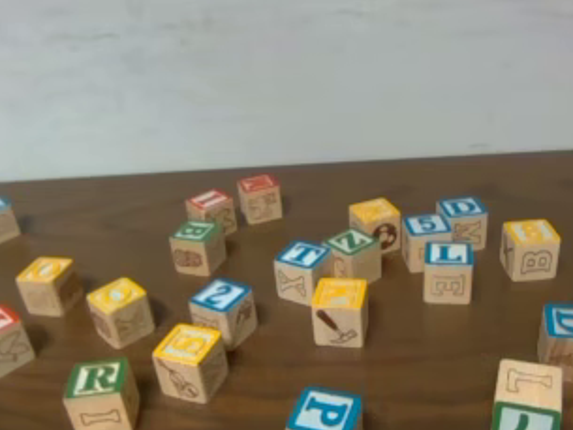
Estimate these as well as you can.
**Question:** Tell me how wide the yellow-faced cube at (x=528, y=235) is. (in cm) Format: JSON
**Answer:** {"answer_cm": 3.6}

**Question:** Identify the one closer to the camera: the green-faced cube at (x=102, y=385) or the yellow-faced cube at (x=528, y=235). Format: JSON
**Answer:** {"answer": "green-faced cube"}

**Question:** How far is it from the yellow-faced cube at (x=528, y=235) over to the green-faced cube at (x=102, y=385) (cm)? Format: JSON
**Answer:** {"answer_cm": 28.2}

